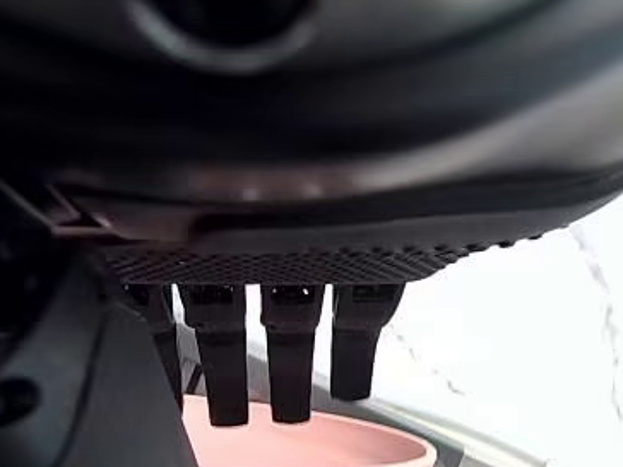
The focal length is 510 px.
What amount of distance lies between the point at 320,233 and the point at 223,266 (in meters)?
0.02

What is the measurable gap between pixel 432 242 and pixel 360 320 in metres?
0.07

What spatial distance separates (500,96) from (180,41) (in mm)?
33

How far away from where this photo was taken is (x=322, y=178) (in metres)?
0.06

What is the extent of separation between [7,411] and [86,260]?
1.9cm

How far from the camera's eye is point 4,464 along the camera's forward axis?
4.8 centimetres

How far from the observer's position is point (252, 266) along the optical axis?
8.2 cm

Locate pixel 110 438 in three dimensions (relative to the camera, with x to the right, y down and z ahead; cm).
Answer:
(-2.4, 2.4, 5.8)

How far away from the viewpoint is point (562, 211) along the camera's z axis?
0.07m

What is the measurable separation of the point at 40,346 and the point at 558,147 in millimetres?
62

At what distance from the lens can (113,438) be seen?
58 mm

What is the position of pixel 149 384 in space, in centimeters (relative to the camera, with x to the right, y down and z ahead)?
(-2.2, 2.1, 6.8)

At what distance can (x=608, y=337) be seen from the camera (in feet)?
1.43

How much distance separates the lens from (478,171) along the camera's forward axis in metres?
0.06

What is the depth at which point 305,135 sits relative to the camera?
0.06 meters

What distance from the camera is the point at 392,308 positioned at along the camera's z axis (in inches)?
5.33

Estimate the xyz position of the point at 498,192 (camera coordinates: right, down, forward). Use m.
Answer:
(0.024, -0.005, 0.067)
